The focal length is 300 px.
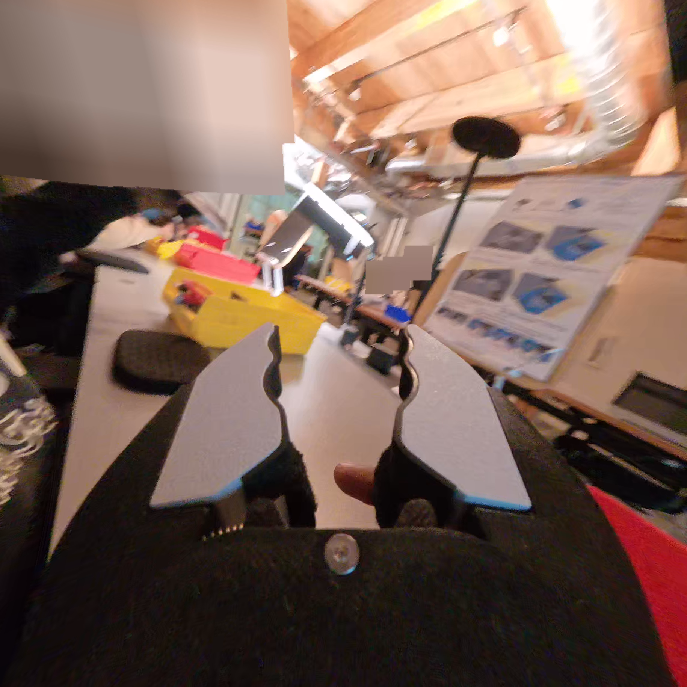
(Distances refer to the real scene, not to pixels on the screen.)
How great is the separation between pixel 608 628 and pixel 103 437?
14.08 inches

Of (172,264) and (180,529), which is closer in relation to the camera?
(180,529)

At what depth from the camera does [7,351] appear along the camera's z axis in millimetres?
279

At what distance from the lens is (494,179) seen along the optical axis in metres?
5.036

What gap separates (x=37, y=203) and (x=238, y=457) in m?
0.560

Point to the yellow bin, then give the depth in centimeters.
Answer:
[246,316], 58.1 centimeters

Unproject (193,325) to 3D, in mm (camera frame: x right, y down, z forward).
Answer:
(-261, -31, 526)

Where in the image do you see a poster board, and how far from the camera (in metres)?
(547, 274), 0.597 metres

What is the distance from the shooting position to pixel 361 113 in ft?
16.315

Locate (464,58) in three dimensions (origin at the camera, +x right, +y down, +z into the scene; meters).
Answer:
(1.274, -2.991, 3.209)

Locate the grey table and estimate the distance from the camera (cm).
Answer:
(332,406), 52.1 cm

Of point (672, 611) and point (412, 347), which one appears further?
point (672, 611)

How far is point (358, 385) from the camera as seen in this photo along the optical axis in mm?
670

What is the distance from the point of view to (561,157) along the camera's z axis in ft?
9.573

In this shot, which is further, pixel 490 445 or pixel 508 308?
pixel 508 308

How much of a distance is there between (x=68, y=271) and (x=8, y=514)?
91.9 centimetres

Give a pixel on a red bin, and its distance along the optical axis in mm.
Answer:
(663, 570), 271 mm

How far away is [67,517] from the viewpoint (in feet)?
0.676

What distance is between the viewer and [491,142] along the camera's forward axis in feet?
5.564

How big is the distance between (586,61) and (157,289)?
277.2cm

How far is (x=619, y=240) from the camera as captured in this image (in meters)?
0.543
